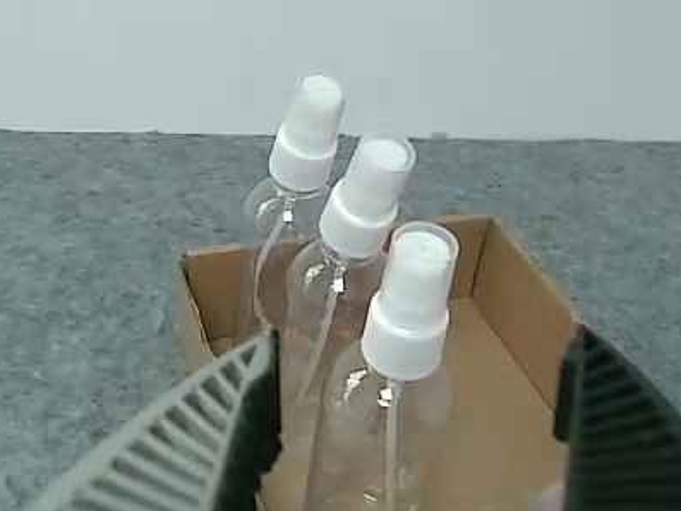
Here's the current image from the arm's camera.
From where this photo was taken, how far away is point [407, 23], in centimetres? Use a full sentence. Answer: The distance between the lens and point [407, 23] is 49.2 centimetres.
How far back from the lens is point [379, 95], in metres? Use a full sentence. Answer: The distance between the lens and point [379, 95] is 0.531 metres.
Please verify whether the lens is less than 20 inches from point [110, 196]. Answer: Yes
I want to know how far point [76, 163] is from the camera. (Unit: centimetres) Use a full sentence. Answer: Along the camera's viewing axis, point [76, 163] is 45.7 centimetres out.
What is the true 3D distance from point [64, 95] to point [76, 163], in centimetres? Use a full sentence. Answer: The distance separating point [64, 95] and point [76, 163] is roughly 5.8 centimetres.
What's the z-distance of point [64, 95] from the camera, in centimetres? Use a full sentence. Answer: Point [64, 95] is at a depth of 48.6 centimetres.
